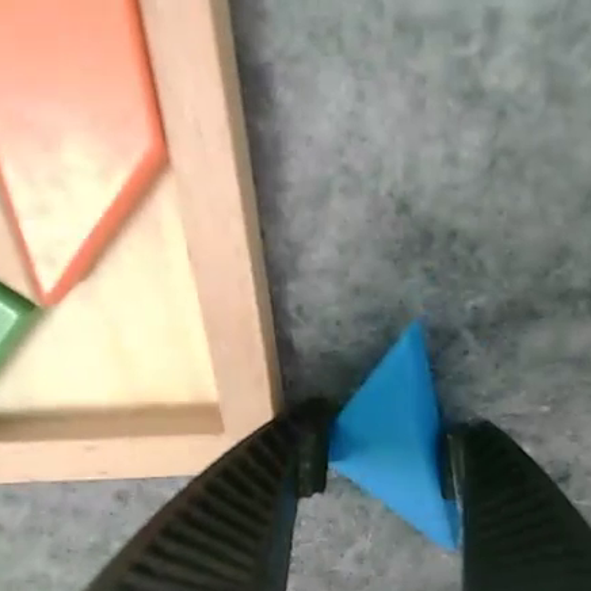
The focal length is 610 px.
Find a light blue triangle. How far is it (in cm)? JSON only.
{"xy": [397, 424], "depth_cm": 11.3}
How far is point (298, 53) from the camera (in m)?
0.09
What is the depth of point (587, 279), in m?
0.11
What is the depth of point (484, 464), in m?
0.11
